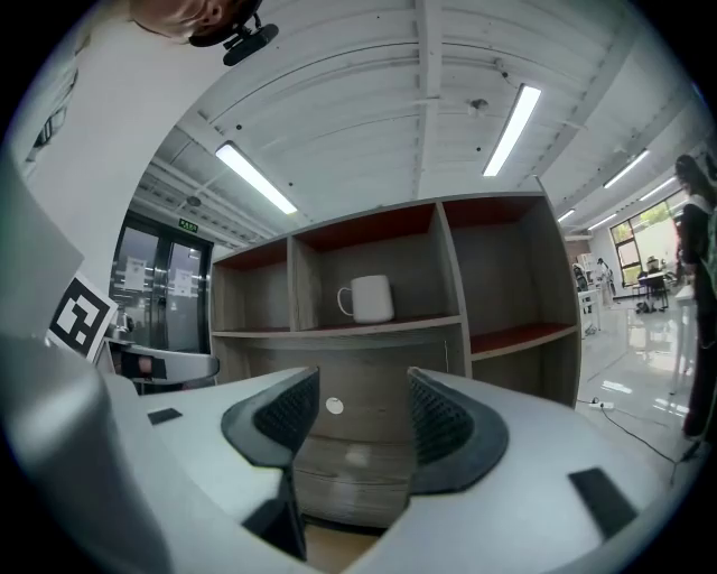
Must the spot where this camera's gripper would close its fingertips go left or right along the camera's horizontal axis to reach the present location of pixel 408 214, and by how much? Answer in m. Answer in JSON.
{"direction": "right", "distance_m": 0.101}

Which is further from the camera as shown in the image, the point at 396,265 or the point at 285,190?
the point at 285,190

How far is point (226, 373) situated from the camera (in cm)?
39.4

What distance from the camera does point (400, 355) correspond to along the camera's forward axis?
383 millimetres

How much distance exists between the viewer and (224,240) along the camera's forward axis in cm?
281.4

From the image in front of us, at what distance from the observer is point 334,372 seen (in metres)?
0.417

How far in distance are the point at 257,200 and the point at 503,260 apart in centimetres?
304.1

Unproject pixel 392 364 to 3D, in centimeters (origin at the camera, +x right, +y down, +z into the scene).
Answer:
(7.8, 19.2, 38.5)

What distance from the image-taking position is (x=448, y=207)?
0.949ft

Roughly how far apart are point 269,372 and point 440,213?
62.3 cm

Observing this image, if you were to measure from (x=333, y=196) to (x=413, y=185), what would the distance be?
1.293m

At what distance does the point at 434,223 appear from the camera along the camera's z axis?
322mm

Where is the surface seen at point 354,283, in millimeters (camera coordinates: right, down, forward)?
(-12, -5, 339)

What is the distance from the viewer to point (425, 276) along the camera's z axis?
39.2cm

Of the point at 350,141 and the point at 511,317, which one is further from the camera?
the point at 350,141

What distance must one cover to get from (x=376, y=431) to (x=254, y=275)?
60.6 centimetres

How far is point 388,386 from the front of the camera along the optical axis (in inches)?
14.96

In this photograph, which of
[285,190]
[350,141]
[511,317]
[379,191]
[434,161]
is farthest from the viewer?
[379,191]

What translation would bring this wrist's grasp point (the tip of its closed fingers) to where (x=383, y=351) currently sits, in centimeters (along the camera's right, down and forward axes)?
(6.3, 10.7, 28.7)

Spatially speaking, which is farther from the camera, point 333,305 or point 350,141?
point 350,141

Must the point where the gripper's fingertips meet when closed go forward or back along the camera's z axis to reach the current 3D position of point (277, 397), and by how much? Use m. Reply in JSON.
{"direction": "back", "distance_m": 0.050}

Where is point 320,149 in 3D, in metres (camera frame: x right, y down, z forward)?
(-0.462, -1.585, 1.626)

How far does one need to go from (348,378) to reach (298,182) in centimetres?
254.7

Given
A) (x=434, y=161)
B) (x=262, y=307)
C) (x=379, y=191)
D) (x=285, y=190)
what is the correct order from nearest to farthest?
1. (x=262, y=307)
2. (x=434, y=161)
3. (x=285, y=190)
4. (x=379, y=191)

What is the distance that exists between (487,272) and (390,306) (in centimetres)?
26.3

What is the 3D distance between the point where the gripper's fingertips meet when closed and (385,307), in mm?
222

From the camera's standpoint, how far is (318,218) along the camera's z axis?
3.062 meters
